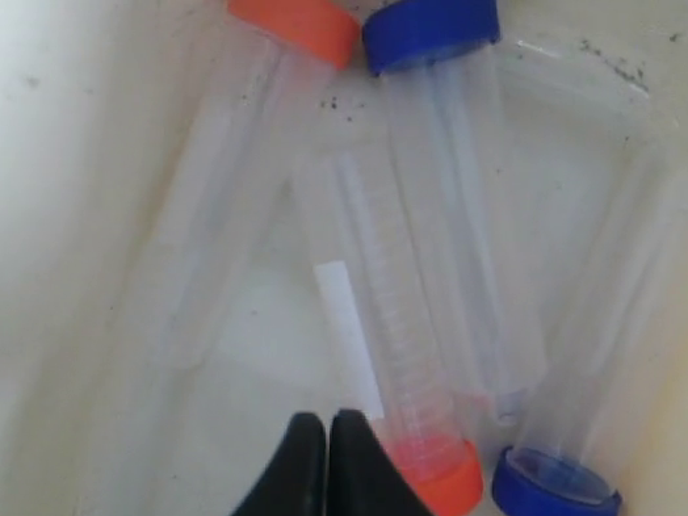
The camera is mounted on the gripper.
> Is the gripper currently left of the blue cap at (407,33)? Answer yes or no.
Yes.
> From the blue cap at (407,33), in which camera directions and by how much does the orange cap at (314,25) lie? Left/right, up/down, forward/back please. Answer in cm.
Left 2.3 centimetres; up 0.2 centimetres; forward 0.0 centimetres.
